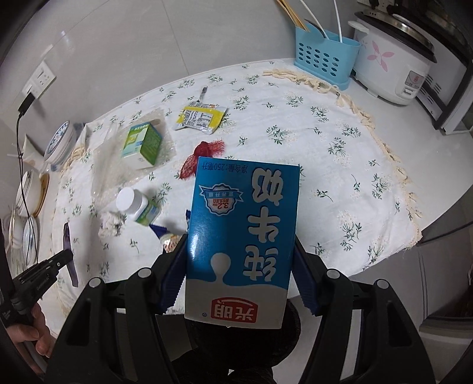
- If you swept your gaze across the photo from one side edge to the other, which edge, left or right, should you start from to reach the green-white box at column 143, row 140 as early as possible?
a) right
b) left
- b)
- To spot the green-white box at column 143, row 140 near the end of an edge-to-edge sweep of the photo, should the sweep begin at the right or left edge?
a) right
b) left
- a)
